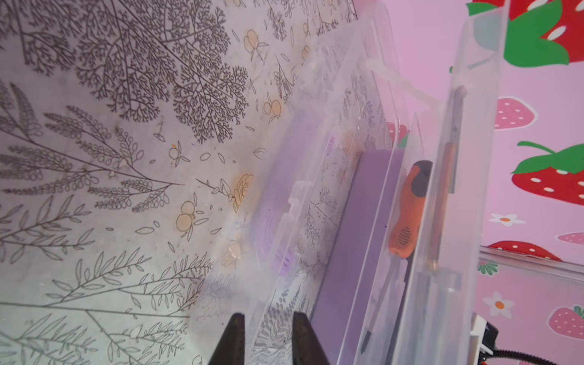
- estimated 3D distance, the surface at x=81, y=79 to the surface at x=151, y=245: 77 mm.
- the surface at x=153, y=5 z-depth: 116 mm.
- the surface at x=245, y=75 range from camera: 168 mm.
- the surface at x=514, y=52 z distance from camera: 331 mm.
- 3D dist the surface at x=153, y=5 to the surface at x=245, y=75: 64 mm.
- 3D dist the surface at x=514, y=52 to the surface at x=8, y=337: 487 mm.
